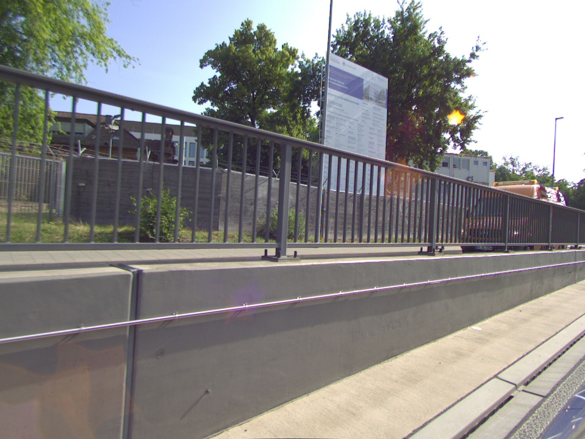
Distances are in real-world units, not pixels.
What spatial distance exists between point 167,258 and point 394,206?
17.8 ft

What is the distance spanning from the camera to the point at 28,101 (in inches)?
74.7

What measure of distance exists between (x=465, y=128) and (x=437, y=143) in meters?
3.52

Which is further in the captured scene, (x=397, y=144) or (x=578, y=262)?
(x=397, y=144)

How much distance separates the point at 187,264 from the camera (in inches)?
307

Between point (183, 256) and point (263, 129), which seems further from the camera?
point (183, 256)

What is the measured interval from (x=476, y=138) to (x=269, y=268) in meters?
25.3

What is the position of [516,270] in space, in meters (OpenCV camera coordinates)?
(3.67, 0.80, 5.94)

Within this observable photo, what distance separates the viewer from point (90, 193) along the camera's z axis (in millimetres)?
11260

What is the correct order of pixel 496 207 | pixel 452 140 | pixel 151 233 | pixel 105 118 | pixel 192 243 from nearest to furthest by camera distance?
1. pixel 105 118
2. pixel 192 243
3. pixel 496 207
4. pixel 151 233
5. pixel 452 140

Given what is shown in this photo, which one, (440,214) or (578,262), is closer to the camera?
(440,214)

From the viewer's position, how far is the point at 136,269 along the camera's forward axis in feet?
22.0

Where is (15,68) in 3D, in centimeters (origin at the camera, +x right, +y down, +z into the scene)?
(-138, -72, 181)

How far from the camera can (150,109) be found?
2276 mm

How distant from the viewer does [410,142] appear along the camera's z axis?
28322mm

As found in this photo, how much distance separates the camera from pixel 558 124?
29791mm

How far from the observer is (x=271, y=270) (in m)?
6.93

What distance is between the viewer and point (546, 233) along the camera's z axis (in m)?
7.52

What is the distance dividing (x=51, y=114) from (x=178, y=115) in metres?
0.70

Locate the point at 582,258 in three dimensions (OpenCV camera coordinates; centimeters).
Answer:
(696, 90, 869)

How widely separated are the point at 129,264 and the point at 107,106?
5.67 metres

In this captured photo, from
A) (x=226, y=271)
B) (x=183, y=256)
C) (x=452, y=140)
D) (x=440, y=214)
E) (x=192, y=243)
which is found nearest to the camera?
(x=192, y=243)

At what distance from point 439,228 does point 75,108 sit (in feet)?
13.4
